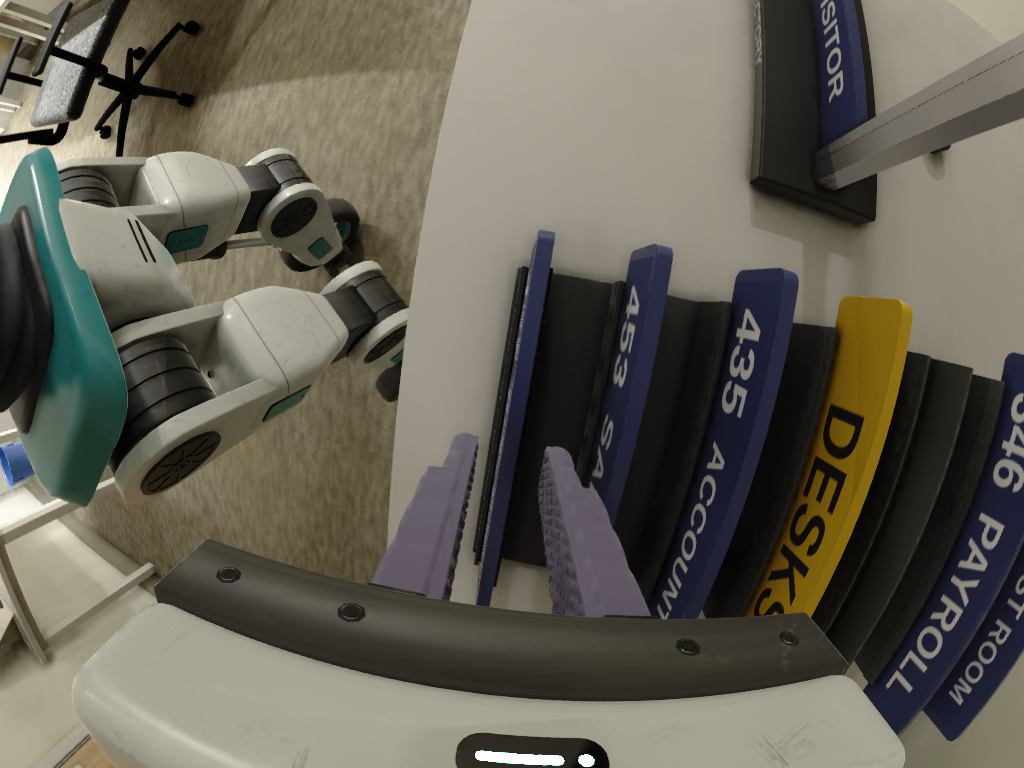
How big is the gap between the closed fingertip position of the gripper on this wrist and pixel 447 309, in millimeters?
109

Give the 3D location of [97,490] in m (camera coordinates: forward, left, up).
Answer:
(1.104, 1.560, -0.401)

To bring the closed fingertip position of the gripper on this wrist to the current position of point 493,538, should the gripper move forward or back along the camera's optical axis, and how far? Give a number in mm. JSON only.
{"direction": "forward", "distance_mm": 20}

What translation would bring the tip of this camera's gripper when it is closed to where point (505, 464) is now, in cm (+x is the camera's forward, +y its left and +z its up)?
(1.2, 0.2, -0.2)

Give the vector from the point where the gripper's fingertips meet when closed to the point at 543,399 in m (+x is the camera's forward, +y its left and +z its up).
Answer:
(0.057, -0.020, 0.028)

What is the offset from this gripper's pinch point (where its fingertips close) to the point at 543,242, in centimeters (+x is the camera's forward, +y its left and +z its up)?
(-1.0, -1.6, 10.3)

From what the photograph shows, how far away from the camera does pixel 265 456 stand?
3.865ft

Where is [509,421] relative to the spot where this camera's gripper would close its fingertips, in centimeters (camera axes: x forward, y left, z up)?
(0.7, 0.0, 2.0)

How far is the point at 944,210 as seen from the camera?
7.81 inches

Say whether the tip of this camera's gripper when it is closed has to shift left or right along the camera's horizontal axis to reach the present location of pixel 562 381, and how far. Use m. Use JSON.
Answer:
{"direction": "right", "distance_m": 0.031}

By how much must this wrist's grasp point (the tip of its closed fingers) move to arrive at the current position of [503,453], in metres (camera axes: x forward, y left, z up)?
(0.011, 0.003, 0.003)

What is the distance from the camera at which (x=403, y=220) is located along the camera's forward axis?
100.1 cm

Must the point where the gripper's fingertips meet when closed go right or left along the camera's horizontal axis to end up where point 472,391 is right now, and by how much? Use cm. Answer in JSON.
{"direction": "left", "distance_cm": 2.3}

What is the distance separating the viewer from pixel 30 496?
4.724 feet

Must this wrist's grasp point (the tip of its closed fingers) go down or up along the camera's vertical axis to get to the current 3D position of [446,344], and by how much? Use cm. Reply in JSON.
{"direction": "up", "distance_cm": 6.2}

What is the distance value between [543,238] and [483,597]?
0.196m

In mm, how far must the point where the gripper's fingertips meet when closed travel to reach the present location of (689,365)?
119

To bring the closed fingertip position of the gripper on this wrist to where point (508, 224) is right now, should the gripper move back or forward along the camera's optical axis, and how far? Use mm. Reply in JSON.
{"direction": "forward", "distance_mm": 45}
